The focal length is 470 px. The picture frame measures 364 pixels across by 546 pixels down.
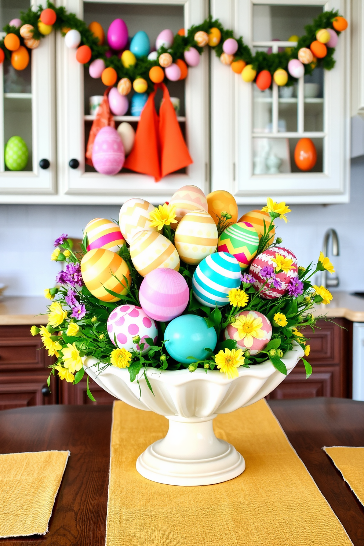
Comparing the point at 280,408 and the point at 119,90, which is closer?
the point at 280,408

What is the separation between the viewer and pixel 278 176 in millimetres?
2020

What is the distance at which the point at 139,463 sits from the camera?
70 centimetres

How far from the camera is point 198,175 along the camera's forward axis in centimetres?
200

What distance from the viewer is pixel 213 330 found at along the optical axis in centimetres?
60

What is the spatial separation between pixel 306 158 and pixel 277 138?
0.15 m

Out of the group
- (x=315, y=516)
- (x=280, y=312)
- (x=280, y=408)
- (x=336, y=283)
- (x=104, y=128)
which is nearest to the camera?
(x=315, y=516)

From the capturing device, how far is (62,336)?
653mm

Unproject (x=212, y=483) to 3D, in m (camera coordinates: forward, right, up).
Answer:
(0.64, 0.04, -0.29)

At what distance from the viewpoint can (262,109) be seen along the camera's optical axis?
2031 mm

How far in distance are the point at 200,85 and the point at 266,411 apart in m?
1.49

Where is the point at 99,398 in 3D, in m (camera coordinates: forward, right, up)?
(1.82, -0.32, -0.48)

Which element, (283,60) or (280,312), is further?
(283,60)

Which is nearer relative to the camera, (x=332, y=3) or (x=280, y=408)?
(x=280, y=408)

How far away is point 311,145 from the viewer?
204cm

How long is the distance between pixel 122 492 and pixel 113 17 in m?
1.92

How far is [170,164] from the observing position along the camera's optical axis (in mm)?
1936

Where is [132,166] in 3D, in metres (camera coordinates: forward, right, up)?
(1.95, -0.20, 0.44)

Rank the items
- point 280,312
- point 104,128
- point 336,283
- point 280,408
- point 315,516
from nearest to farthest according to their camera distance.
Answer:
1. point 315,516
2. point 280,312
3. point 280,408
4. point 104,128
5. point 336,283

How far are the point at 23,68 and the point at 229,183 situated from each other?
96 centimetres

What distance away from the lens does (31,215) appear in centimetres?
229

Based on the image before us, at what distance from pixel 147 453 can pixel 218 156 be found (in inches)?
60.0

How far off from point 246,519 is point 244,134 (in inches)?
66.8
